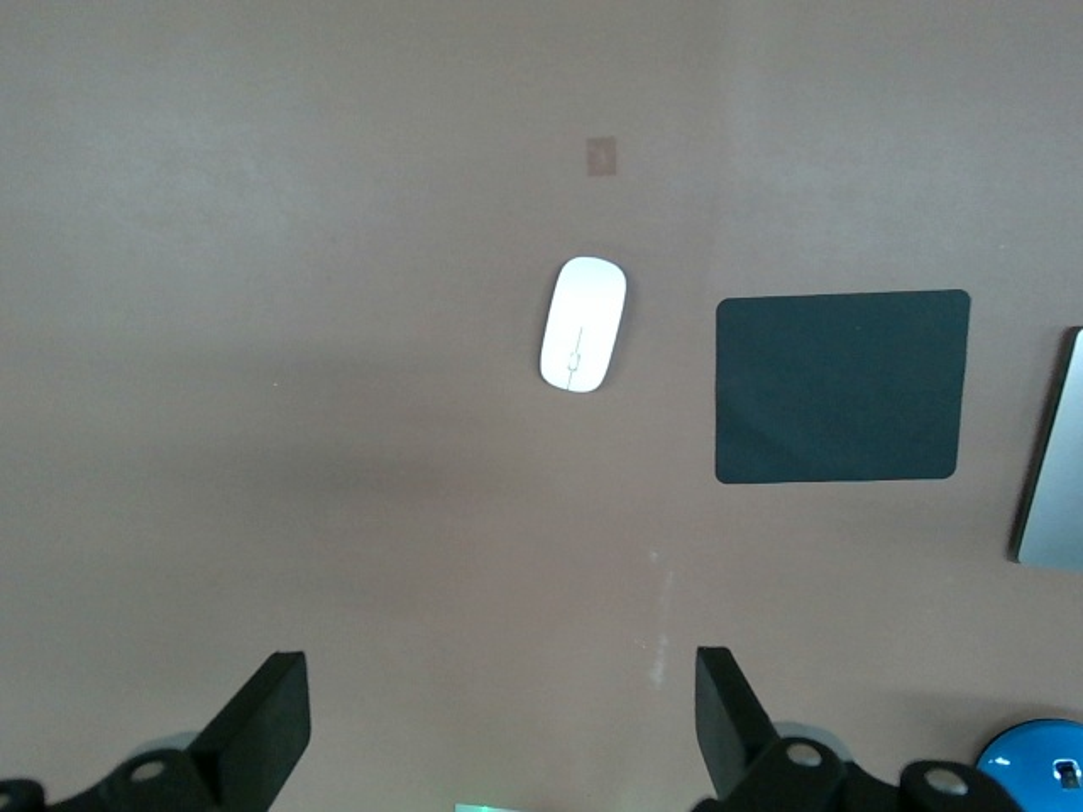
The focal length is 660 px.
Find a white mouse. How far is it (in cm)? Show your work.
Position in the image: (588, 296)
Opposite edges: (567, 390), (598, 260)
Size in pixels = √((598 - 567)² + (390 - 260)²) = 134 px
Real size ≈ 11.2 cm
Distance = focal length × real size / size in pixels = 660 × 11.2 / 134 = 55.2 cm
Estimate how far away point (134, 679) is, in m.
0.674
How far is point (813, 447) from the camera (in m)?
0.570
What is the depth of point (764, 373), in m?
0.559
